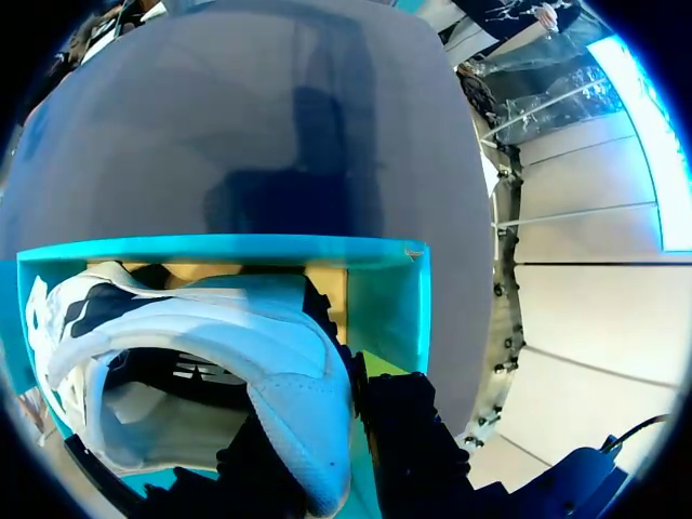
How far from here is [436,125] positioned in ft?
0.930

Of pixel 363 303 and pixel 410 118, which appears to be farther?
pixel 410 118

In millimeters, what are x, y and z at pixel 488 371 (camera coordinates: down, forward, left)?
(784, 1301, -1055)

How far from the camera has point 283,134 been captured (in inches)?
9.01

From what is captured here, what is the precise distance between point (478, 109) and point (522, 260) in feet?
3.942

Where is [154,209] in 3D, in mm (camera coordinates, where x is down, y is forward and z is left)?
(-64, 190, 219)

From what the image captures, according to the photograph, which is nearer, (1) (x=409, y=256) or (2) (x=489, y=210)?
(1) (x=409, y=256)

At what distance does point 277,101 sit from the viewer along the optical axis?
0.226 m

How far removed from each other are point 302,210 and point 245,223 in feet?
0.201

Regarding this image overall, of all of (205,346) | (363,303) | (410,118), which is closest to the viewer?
(205,346)

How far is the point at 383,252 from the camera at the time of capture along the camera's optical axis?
0.106m

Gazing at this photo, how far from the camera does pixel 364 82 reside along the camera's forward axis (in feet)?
0.839

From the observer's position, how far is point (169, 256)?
0.092 m

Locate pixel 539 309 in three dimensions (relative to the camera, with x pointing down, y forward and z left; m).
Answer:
(0.296, 1.069, -1.271)

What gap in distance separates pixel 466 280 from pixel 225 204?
31.9 cm

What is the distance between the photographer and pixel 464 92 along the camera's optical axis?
1231mm

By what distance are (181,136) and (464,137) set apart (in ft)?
1.367

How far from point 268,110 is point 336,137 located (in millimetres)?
94

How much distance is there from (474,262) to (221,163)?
13.89 inches

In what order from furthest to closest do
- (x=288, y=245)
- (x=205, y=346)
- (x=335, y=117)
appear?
(x=335, y=117) > (x=288, y=245) > (x=205, y=346)

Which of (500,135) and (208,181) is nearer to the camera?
(208,181)

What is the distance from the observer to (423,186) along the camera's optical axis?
0.272 meters

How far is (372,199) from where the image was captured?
0.254 metres
